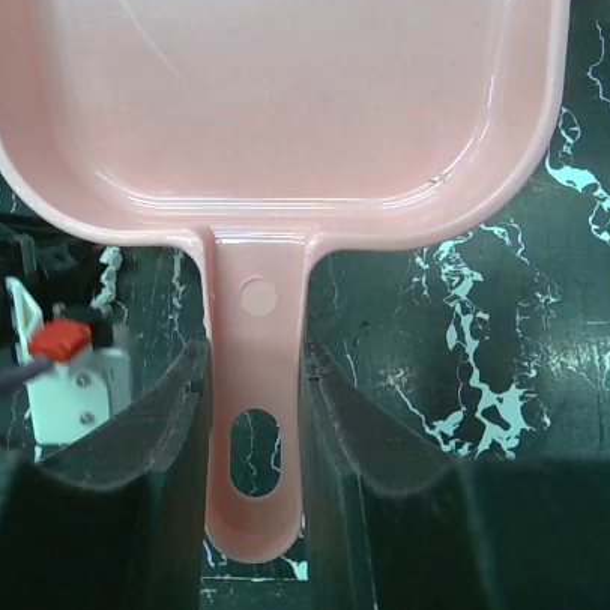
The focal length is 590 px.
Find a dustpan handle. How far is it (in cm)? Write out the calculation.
Location: (254, 274)
Endpoints: (256, 235), (256, 561)
Apparent span = 561 − 235 = 326 px
True span ≈ 8.0 cm
Distance = focal length × true span ÷ apparent span = 590 × 8.0 ÷ 326 = 14.5 cm
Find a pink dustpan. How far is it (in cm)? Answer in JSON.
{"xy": [260, 90], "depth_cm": 15.5}
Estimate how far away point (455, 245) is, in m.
0.389
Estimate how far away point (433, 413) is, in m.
0.363
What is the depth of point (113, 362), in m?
0.251
